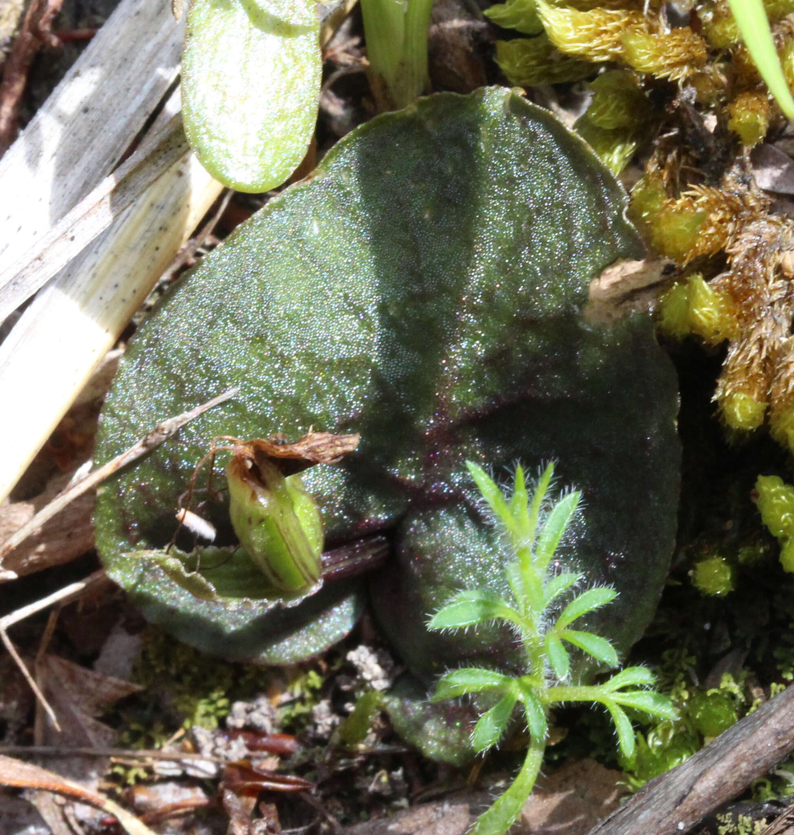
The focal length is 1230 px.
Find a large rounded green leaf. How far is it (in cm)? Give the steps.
Location: (414, 372)
Edge pixels: (101, 538), (640, 250)
Apparent span = √((640 - 101)² + (538 - 250)²) = 611 px
Real span ≈ 2.7 cm
Distance = focal length · real span / apparent span = 1230 · 2.7 / 611 = 5.4 cm
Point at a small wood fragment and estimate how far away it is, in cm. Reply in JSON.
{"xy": [625, 289], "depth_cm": 5.4}
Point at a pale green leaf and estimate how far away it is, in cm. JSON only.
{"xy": [472, 610], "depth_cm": 4.7}
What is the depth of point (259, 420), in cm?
5.4
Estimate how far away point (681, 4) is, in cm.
5.4
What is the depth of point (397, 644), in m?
0.059
